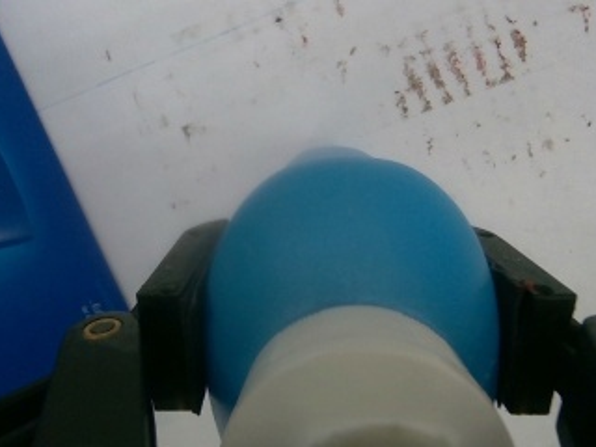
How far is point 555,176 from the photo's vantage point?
198 mm

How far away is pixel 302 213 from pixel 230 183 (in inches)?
5.13

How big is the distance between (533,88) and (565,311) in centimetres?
15.6

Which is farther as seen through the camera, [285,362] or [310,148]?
[310,148]

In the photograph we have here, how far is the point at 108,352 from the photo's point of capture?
6.4cm

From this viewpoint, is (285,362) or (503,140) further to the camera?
(503,140)

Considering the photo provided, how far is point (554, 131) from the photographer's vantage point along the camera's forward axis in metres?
0.195

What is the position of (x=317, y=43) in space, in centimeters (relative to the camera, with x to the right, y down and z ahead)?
(0.9, -8.5, 19.1)

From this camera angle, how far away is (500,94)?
0.193m

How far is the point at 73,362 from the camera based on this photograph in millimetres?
61

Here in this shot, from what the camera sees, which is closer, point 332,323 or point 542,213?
point 332,323

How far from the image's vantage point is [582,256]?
0.669ft

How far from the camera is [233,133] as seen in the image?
199 millimetres

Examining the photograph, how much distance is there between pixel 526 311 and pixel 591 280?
0.553ft

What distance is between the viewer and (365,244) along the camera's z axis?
74 millimetres

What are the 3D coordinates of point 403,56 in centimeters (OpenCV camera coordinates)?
(5.0, -7.9, 19.1)

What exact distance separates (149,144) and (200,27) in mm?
61

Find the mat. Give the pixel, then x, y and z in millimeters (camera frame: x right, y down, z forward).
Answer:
(181,75), at (-56, -72, 195)
